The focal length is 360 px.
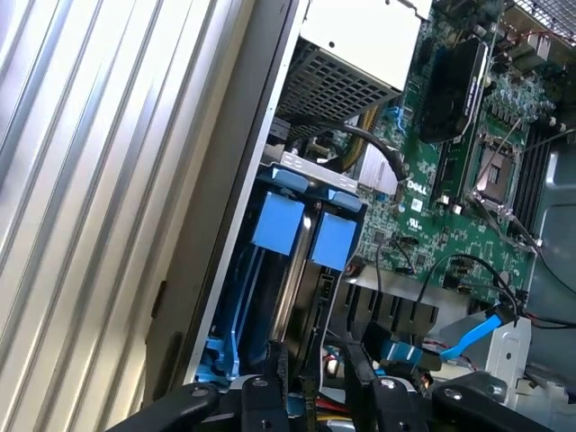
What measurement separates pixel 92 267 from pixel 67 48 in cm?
17.6

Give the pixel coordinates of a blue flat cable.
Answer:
(477,334)

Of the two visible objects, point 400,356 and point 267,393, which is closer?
point 267,393

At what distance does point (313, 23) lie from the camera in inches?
6.58

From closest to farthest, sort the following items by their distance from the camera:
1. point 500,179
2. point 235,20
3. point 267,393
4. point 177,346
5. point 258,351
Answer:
point 267,393, point 177,346, point 258,351, point 235,20, point 500,179

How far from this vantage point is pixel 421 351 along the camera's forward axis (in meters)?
0.160

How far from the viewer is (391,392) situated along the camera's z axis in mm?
91

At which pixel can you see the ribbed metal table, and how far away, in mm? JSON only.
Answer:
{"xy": [91, 180], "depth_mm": 285}

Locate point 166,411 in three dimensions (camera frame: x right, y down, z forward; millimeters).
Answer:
(-29, 46, 83)

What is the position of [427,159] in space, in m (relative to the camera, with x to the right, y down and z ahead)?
(0.150, -0.065, 0.380)

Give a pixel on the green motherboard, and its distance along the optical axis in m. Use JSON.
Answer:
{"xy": [450, 199], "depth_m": 0.368}

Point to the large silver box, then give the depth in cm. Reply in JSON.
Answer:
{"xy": [360, 37], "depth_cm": 17.6}

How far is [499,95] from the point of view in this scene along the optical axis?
0.410m

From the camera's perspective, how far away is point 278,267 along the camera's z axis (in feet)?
0.619

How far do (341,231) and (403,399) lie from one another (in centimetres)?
10.3

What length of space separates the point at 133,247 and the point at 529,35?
0.476 m

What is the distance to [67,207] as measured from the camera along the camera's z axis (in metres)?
0.279

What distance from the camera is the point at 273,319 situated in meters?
0.181

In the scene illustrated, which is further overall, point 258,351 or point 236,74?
point 236,74

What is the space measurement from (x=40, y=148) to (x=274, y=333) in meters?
0.235

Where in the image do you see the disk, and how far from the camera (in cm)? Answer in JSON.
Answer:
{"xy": [280, 226], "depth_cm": 17.1}

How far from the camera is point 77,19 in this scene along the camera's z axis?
281 mm
